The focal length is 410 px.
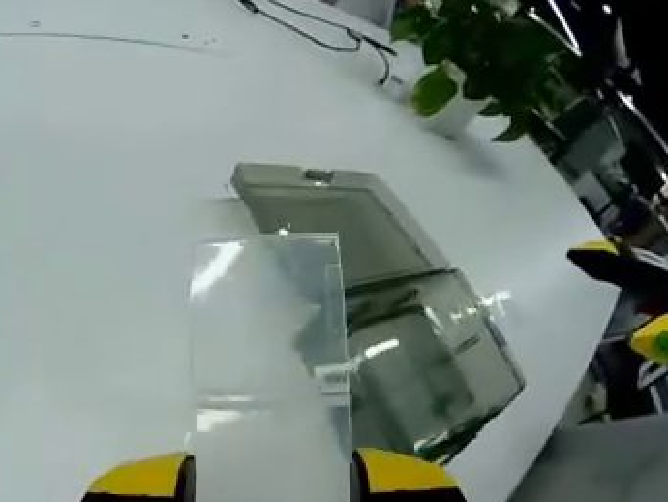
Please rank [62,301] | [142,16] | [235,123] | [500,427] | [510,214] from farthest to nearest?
[510,214]
[142,16]
[235,123]
[500,427]
[62,301]

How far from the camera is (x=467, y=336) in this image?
1.036 ft

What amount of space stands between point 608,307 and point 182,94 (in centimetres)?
101.7

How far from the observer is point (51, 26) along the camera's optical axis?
31.7 centimetres

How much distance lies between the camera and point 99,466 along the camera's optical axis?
0.14 meters

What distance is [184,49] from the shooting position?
1.393 feet

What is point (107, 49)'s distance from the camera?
1.122 feet

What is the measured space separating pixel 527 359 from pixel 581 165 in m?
5.38

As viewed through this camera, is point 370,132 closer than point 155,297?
No

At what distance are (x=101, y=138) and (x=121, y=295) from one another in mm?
139

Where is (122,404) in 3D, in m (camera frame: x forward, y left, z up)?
(0.165, 0.098, -0.073)

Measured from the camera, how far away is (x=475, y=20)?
0.60m

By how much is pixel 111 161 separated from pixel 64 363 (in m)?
0.15

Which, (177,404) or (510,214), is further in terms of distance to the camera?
(510,214)

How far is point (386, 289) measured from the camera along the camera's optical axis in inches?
10.93

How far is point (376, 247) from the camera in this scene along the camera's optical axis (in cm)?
32.2

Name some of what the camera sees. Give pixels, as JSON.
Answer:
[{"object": "clear divider", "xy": [264, 375]}]

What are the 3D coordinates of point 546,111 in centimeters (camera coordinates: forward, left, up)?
(65.4, -40.3, 25.8)
